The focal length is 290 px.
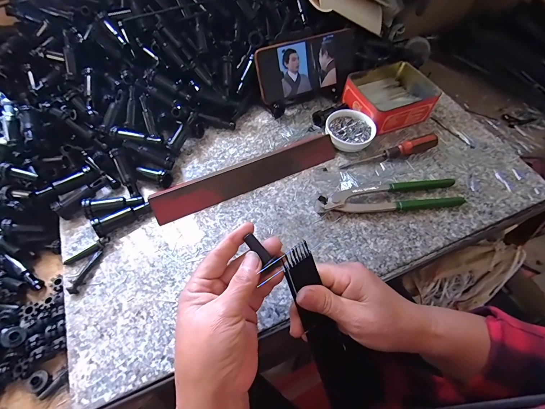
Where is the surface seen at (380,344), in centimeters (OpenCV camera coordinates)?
(9.0, 11.7, 24.0)

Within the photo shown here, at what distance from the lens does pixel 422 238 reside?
36.2 cm

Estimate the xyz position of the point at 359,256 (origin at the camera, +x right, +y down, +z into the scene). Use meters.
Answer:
(0.105, 0.063, 0.345)

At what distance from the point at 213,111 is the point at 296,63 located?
5.83 inches

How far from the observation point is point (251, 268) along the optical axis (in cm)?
24.0

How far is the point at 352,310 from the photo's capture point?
24.5cm

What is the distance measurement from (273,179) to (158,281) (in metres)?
0.193

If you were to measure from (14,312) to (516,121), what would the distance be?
810mm

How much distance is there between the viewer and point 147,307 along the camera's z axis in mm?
304

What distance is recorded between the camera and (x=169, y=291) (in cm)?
31.2

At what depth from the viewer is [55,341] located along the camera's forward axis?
0.954 feet

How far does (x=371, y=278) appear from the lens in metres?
0.249

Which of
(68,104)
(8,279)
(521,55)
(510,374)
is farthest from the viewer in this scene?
(521,55)

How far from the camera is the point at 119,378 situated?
268 millimetres

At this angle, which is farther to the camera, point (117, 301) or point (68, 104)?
point (68, 104)

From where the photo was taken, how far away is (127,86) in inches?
16.10

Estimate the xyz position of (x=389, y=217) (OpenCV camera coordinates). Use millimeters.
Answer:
(153, 17, 377)

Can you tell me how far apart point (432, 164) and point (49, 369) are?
53.6 centimetres

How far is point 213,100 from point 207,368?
36.2 cm

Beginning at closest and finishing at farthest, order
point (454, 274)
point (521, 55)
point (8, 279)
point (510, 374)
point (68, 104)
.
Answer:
point (510, 374) → point (8, 279) → point (68, 104) → point (521, 55) → point (454, 274)

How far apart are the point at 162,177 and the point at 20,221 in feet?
0.555

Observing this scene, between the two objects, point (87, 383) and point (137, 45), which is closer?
point (87, 383)
